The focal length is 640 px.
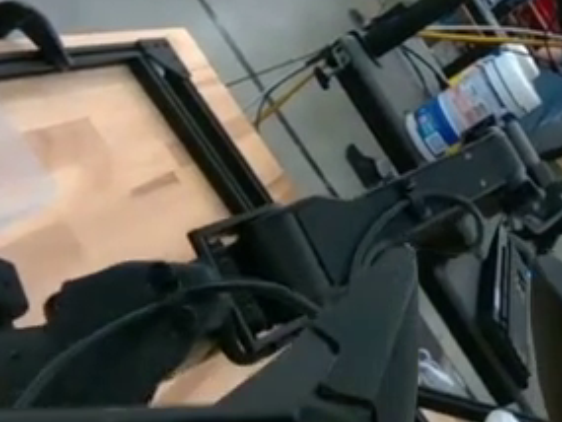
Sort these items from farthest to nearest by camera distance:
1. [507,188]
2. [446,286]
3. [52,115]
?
[446,286] → [52,115] → [507,188]

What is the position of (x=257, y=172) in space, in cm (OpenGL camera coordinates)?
(-2.8, 5.4, -90.2)

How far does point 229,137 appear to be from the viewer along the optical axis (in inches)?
34.85

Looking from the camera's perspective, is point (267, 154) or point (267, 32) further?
point (267, 32)

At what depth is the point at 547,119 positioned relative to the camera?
101.0cm

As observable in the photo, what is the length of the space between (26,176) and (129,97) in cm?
21.0

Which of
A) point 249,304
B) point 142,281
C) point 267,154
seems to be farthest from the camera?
point 267,154

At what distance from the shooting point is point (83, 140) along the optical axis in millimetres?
685

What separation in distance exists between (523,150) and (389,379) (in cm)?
51.1

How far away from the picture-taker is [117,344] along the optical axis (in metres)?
0.318

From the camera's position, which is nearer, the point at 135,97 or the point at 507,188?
the point at 507,188

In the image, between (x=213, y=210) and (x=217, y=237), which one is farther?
(x=213, y=210)

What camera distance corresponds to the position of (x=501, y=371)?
106.0 cm

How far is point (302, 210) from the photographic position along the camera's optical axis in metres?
0.404

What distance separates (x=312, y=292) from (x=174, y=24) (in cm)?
256.7

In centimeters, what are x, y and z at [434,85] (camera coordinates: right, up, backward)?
(30.9, 25.3, -124.9)

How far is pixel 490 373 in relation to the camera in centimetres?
106.1

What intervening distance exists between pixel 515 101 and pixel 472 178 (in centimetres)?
60.2

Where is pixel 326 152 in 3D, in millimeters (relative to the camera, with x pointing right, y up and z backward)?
(229, 286, -3153)

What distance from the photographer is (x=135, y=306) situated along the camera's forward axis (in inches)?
12.65

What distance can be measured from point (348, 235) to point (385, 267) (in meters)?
0.316

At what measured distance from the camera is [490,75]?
0.996 meters

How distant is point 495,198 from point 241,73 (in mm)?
2613
